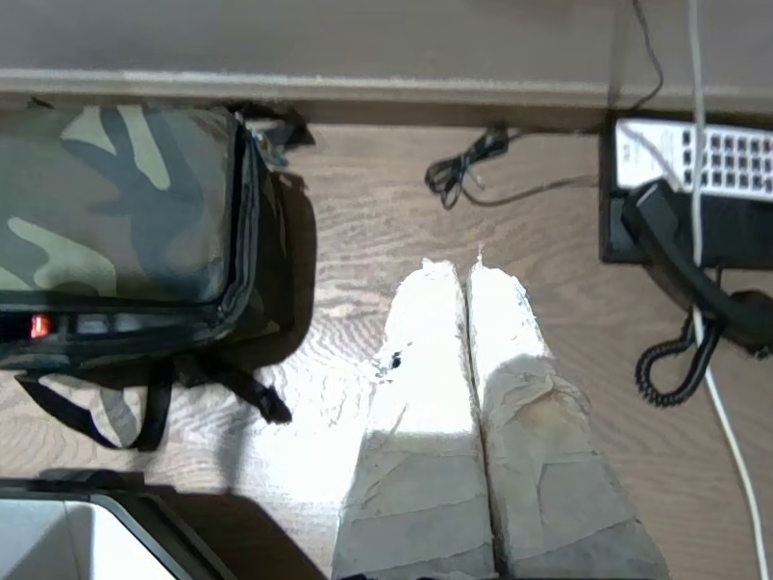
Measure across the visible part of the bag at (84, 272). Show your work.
True size: about 30.8 cm
Edge pixels: (84, 107), (84, 433)
Size in the image = 433 - 107 = 326 px
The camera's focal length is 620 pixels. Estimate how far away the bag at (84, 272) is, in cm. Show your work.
Distance = focal length * true size / size in the image = 620 * 30.8 / 326 = 58.6 cm
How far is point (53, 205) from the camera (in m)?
0.55
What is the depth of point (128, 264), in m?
0.55
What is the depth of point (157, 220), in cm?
54.6
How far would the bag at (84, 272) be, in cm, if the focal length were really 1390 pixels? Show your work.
Distance = focal length * true size / size in the image = 1390 * 30.8 / 326 = 131.3 cm
